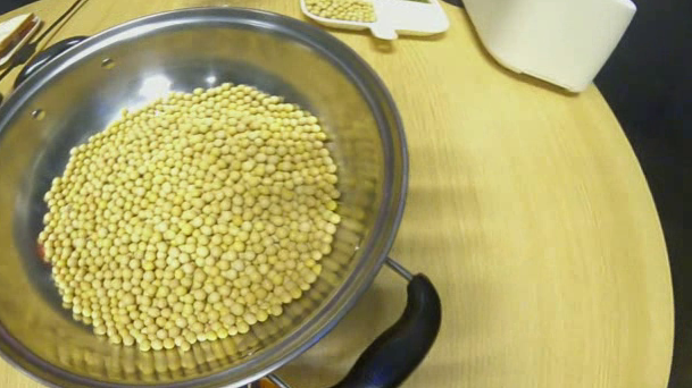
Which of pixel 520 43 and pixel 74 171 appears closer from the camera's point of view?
pixel 74 171

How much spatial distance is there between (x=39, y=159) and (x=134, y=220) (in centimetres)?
9.6

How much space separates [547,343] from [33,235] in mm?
333

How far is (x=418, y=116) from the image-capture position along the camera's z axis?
0.277 meters

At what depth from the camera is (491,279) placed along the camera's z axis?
0.686 feet

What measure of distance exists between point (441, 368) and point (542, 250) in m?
0.115

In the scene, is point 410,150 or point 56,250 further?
point 410,150

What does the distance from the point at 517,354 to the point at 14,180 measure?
0.342 m

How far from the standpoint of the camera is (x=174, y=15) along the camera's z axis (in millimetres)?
196

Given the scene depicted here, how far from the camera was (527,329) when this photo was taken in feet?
0.634

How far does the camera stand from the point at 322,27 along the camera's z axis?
13.10 inches

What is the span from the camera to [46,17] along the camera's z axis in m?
0.369

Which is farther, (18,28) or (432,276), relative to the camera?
(18,28)

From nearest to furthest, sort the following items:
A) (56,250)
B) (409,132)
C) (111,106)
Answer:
(56,250)
(111,106)
(409,132)

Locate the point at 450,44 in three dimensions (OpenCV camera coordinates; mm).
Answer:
(118, -174, 341)

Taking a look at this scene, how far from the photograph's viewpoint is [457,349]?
0.602 ft

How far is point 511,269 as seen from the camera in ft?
0.704

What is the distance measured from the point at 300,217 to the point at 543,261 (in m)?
0.169

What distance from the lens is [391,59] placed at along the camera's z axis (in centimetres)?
31.5

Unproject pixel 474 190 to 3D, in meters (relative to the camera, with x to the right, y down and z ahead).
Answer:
(0.091, -0.005, 0.244)

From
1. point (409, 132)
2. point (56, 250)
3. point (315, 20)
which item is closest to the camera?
point (56, 250)

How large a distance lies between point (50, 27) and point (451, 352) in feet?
2.059

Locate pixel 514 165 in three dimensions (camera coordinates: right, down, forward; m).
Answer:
(0.132, -0.028, 0.261)
